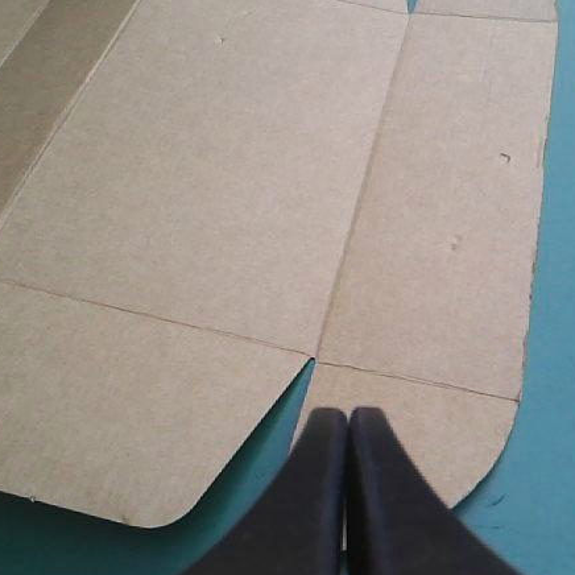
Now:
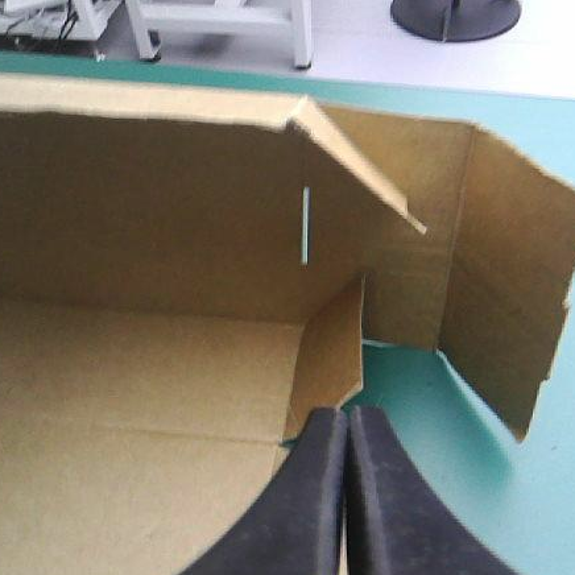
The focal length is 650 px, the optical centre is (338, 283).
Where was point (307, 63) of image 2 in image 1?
out of view
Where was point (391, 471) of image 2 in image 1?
on the gripper
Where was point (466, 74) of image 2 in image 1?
out of view
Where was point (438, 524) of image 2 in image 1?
on the gripper
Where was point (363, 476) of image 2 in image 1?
on the gripper
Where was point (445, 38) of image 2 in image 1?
out of view
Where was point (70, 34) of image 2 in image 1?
out of view
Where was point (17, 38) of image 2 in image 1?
out of view
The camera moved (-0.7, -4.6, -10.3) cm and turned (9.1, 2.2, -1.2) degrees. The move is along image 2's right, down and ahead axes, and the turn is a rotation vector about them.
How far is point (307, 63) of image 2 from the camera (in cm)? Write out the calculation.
In image 1: out of view, so can't triangulate
Depth ≈ 168.4 cm
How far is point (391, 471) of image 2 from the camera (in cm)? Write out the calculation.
In image 1: it moves with the camera, so can't triangulate
Depth ≈ 9.3 cm
